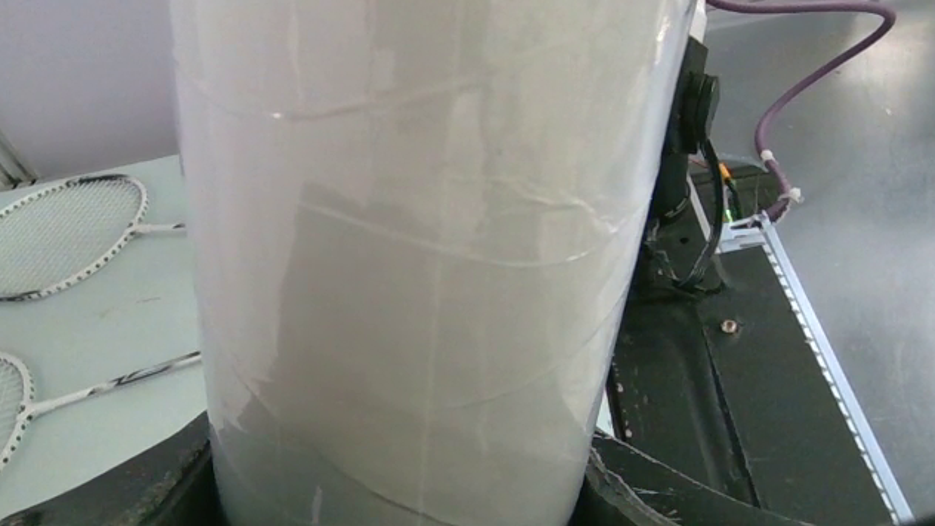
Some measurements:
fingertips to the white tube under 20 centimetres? yep
